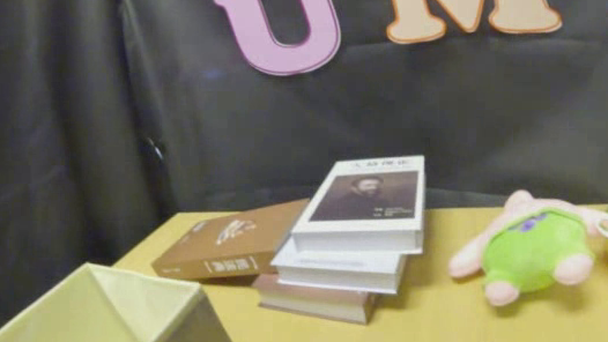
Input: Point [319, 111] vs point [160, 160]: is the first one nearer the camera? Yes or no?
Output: Yes.
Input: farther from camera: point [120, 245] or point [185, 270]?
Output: Point [120, 245].
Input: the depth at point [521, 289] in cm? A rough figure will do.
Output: Approximately 37 centimeters.
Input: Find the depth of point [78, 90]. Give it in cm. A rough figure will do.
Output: Approximately 85 centimeters.
